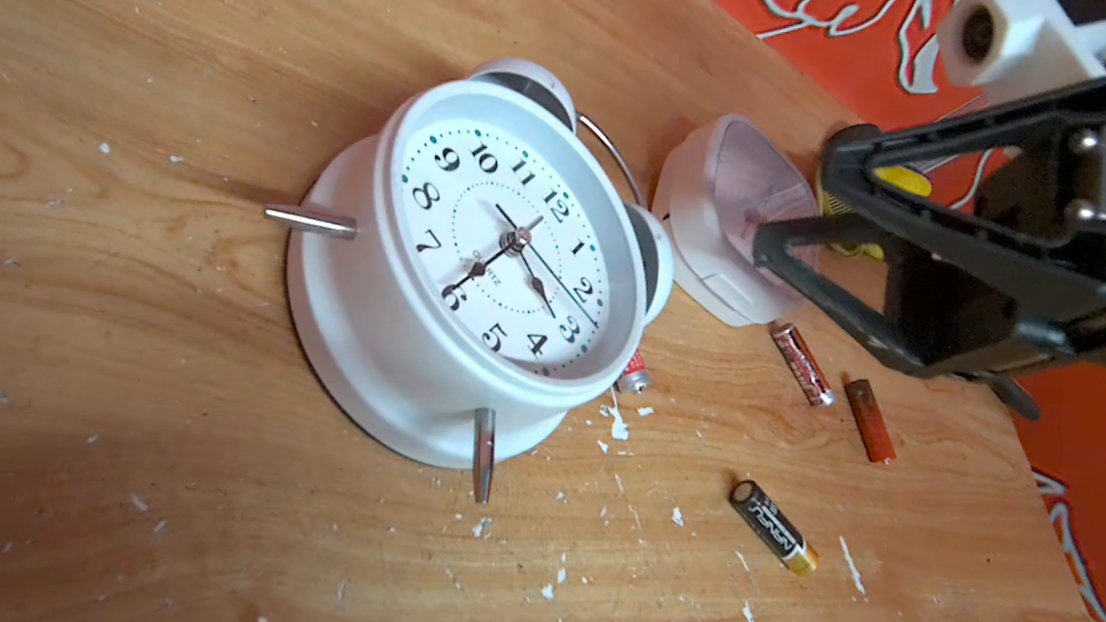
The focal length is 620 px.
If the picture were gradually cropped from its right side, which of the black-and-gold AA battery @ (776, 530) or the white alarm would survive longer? the white alarm
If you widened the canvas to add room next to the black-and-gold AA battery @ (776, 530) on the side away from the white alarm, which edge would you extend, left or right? right
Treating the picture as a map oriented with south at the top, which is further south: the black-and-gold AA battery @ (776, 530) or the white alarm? the white alarm
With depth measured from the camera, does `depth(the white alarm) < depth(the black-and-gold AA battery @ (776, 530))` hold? yes
